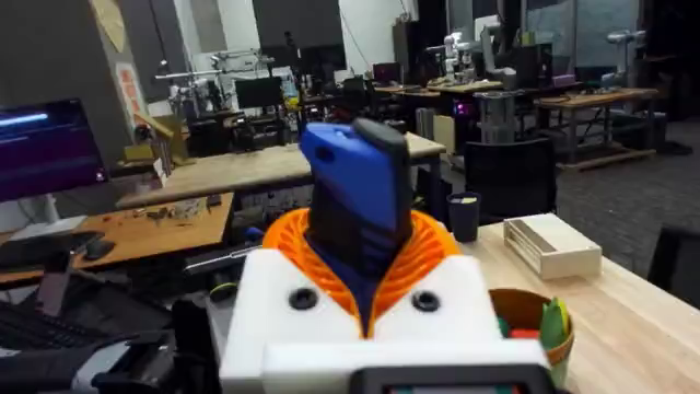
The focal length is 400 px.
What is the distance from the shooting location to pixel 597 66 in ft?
16.753

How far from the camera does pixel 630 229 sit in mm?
2742

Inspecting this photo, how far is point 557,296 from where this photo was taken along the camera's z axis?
0.711 m

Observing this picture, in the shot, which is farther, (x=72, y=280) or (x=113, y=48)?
(x=113, y=48)

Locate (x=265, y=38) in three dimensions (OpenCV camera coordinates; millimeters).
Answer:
(-1178, -2005, 5256)

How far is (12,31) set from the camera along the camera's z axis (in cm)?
282.3

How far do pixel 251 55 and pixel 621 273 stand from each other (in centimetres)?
489.4

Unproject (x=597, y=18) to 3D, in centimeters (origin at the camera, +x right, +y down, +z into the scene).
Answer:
(305.9, -218.4, 502.6)

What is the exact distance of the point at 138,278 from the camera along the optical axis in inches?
54.66

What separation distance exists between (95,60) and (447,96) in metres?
3.629

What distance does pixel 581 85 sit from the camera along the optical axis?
4679 mm

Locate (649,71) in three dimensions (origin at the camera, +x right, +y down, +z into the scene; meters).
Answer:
(3.536, -1.438, 4.793)

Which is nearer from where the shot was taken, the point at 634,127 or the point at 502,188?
the point at 502,188

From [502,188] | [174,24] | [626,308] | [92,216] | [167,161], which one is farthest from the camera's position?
[174,24]

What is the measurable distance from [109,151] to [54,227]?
142.2 cm

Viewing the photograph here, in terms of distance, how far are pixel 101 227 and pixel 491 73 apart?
13.856 feet

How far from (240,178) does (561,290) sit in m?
2.020

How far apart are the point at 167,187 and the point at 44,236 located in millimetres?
779

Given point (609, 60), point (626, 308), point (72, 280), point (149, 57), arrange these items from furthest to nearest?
1. point (609, 60)
2. point (149, 57)
3. point (72, 280)
4. point (626, 308)

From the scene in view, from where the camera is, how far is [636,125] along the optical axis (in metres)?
4.429

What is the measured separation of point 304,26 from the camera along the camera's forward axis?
5.344m

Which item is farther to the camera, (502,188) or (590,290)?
(502,188)

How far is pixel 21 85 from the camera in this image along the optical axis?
2881 mm
